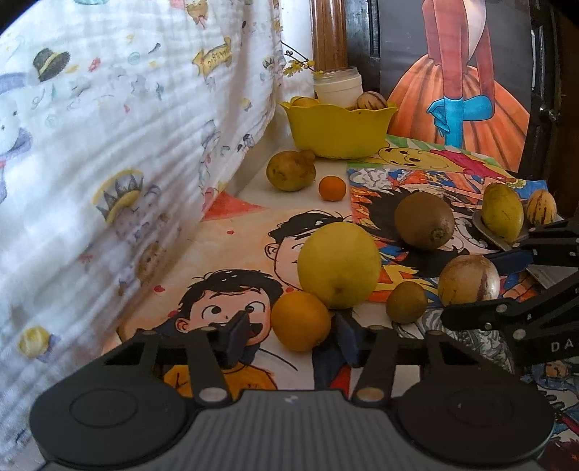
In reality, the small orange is 3.3 centimetres wide.
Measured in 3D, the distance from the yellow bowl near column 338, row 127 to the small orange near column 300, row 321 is 32.8 centimetres.
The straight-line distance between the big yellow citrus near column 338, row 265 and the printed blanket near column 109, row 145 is 13.5 centimetres.
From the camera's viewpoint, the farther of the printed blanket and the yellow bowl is the yellow bowl.
